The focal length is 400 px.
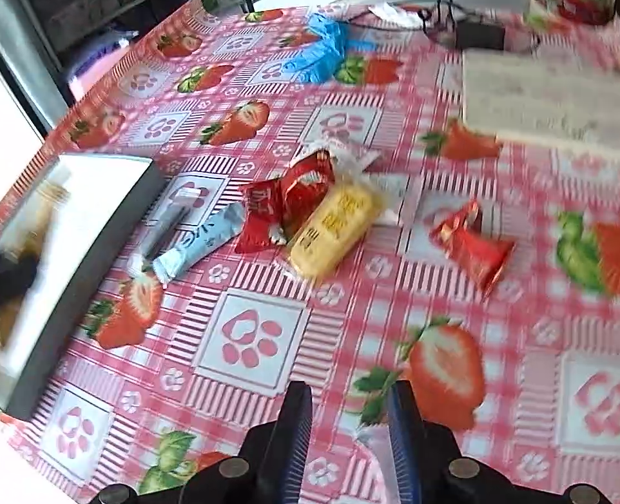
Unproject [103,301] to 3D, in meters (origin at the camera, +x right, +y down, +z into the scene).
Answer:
(-0.192, 0.041, 0.330)

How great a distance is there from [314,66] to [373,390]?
39.7 cm

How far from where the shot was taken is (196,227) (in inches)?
13.97

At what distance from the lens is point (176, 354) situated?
0.282 meters

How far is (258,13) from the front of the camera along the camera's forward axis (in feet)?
2.211

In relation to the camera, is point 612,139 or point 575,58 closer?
point 612,139

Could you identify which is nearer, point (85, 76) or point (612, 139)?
point (612, 139)

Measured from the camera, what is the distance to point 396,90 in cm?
42.1

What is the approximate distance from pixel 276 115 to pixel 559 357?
372 millimetres

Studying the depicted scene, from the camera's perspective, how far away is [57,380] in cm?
29.0

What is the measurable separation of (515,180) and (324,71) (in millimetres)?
274

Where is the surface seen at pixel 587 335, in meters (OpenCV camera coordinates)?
(0.188, 0.053, 0.218)

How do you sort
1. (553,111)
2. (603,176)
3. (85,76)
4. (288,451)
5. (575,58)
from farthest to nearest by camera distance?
(85,76)
(575,58)
(553,111)
(603,176)
(288,451)

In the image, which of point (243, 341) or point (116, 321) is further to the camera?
point (116, 321)

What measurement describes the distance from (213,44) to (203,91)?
18.8 cm

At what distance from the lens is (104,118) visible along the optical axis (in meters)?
0.536

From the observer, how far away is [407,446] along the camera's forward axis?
8.4 cm

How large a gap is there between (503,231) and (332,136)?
0.195 m

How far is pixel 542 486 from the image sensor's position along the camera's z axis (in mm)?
171

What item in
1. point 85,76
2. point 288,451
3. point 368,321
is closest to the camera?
point 288,451

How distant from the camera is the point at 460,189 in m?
0.314

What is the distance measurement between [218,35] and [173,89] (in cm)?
19.3

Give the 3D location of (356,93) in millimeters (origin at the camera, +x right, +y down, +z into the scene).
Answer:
(50, -183, 432)
